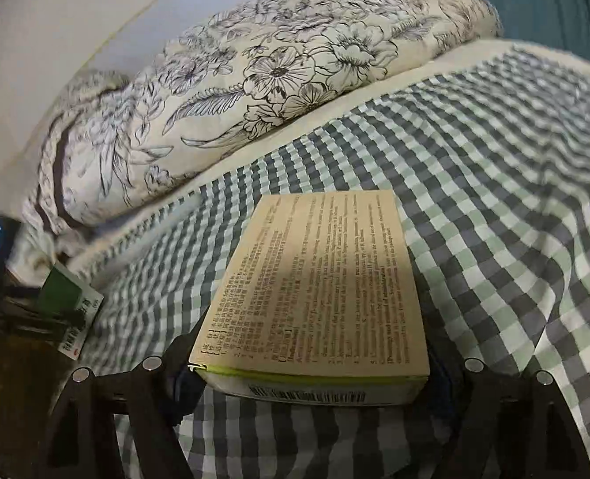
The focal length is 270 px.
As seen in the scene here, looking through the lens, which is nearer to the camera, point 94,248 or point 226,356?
point 226,356

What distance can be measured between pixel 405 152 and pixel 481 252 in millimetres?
108

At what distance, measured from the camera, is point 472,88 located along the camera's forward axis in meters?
0.198

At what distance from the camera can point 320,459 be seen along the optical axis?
82 mm

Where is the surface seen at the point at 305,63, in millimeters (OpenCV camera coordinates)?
(11, -243, 322)

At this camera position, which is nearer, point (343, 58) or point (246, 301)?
point (246, 301)

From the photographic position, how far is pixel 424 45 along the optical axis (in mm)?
314

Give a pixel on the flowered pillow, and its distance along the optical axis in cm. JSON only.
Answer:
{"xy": [270, 73], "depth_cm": 32.9}

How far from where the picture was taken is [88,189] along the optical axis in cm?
36.9

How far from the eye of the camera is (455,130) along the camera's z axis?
17.5cm

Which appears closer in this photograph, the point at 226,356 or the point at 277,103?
the point at 226,356

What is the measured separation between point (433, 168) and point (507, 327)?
0.121 meters

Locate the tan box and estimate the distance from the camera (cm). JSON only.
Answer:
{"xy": [317, 288], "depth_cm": 10.2}

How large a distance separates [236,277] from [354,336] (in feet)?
0.185

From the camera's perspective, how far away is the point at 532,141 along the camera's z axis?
0.430 ft

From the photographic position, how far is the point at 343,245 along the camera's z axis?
0.125 m

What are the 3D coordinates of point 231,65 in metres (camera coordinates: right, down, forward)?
(-0.099, -0.257, 0.340)

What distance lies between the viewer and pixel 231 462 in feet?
0.307

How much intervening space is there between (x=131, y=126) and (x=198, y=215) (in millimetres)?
234
